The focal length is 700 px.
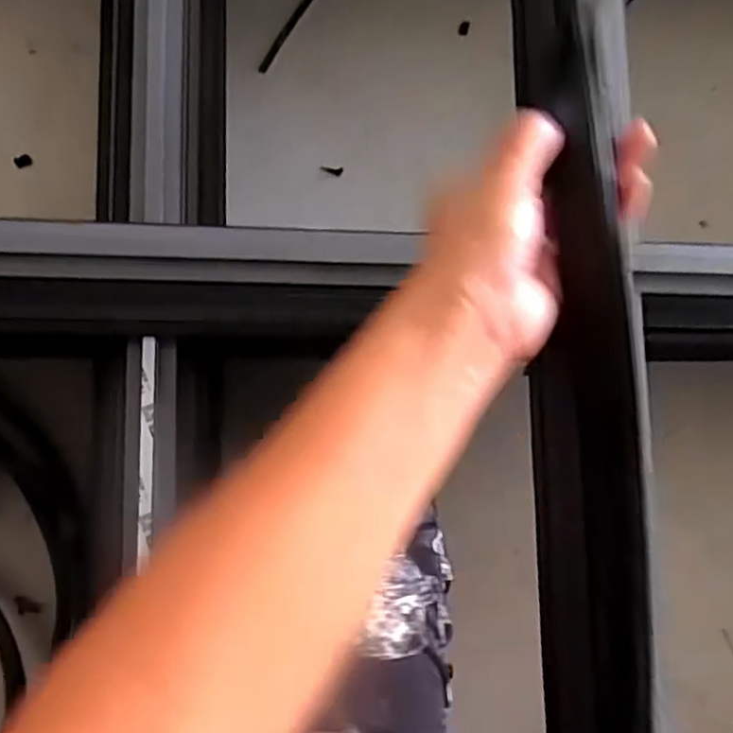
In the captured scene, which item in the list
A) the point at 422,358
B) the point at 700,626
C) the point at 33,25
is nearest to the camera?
the point at 422,358

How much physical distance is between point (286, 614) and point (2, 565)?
0.617 m

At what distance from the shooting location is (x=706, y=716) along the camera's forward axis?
91.0cm

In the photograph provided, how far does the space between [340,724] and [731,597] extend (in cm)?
82.8

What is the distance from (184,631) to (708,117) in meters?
1.062

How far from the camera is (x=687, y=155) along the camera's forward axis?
40.28 inches

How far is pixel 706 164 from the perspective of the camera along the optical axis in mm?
1025

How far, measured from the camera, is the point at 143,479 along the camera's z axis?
0.487m

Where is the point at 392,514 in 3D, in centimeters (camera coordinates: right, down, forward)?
(1.0, 5.9, 27.5)

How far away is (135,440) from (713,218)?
2.822 feet

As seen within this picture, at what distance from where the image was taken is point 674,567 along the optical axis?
3.124ft

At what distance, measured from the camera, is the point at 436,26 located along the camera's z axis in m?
0.961

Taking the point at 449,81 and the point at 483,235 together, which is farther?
the point at 449,81

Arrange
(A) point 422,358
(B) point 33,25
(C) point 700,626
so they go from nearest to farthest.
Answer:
(A) point 422,358 < (B) point 33,25 < (C) point 700,626

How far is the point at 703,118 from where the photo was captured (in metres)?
1.028

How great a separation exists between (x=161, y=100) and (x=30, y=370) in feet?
1.208

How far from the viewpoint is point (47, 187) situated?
0.821 m

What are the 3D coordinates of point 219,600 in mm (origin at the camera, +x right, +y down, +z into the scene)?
(-50, 80, 230)

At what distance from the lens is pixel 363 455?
0.268m

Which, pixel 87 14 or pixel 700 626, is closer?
pixel 87 14

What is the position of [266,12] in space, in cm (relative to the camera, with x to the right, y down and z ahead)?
(-12.5, -43.1, 87.9)

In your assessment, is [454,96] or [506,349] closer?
[506,349]

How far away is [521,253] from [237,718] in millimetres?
213
